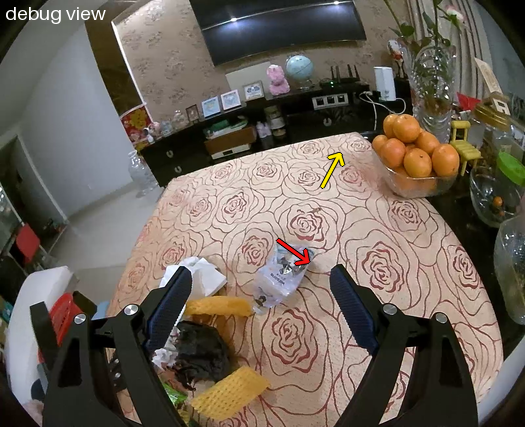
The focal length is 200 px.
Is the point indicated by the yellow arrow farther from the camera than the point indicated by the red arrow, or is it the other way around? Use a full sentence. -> Of the point indicated by the yellow arrow and the point indicated by the red arrow, the one with the larger depth is the point indicated by the yellow arrow.
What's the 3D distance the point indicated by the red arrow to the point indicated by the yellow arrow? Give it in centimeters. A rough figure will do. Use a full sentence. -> As the crow flies, the point indicated by the red arrow to the point indicated by the yellow arrow is 34 cm.
